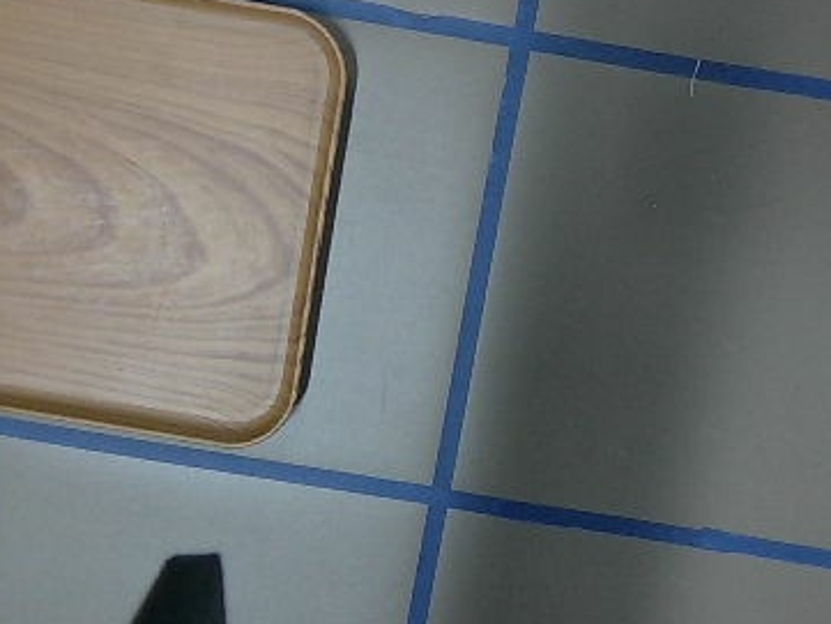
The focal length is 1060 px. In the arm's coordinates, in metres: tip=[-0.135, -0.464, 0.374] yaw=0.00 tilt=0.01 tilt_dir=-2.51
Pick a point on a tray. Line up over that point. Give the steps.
Tray: pixel (17, 187)
Spot straight below the gripper: (488, 224)
Error right in the picture ~ -0.235 m
Error up in the picture ~ 0.021 m
Picture right, in the arm's axes = (cos(yaw), sin(yaw)) = (cos(0.00), sin(0.00)) = (1.000, 0.000)
Picture up, in the arm's axes = (-sin(yaw), cos(yaw)) = (0.000, 1.000)
Move = error right * picture right + error up * picture up = -0.235 * (1.000, 0.000) + 0.021 * (0.000, 1.000) = (-0.235, 0.021) m
New position = tip + move = (-0.135, -0.464) + (-0.235, 0.021) = (-0.370, -0.443) m
Distance to move = sqrt((-0.235)**2 + 0.021**2) = 0.236 m
Lined up before moving (within 0.02 m)? 0.236 >= 0.02, so no
